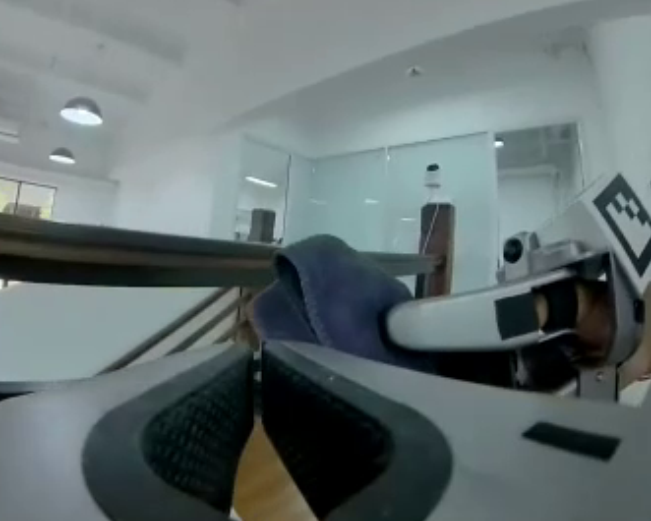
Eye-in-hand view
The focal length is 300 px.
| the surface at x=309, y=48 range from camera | 258.0 cm |
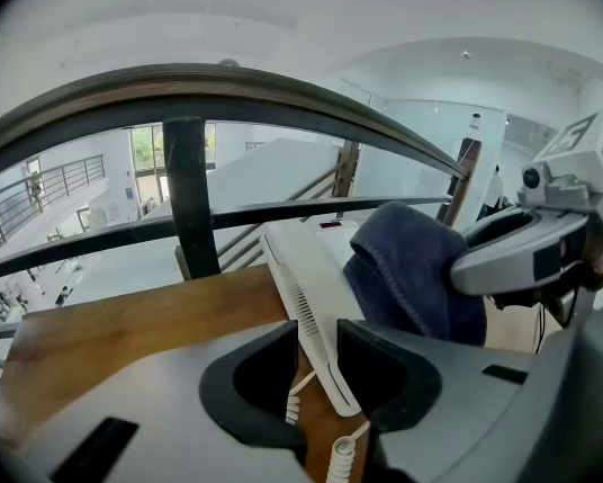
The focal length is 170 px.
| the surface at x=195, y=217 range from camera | 25.9 cm |
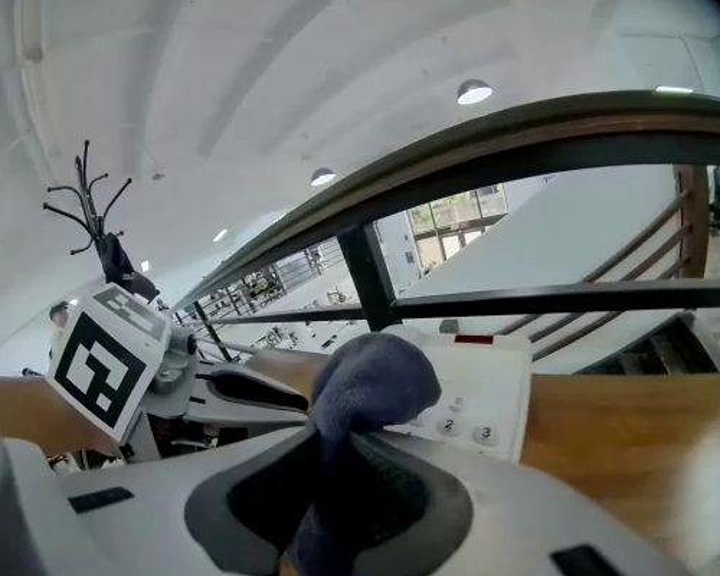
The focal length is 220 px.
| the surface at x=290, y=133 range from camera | 431.1 cm |
